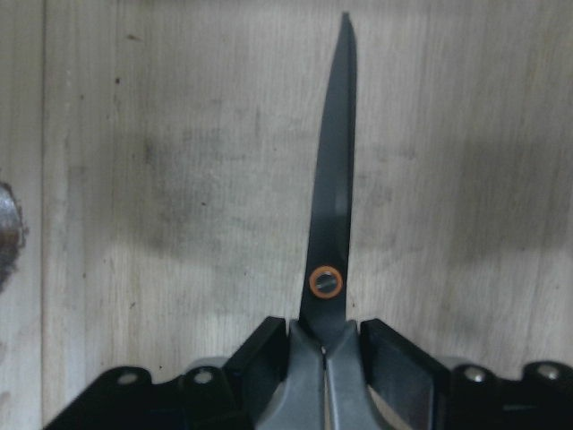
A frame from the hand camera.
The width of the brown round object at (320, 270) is 1.1 cm.
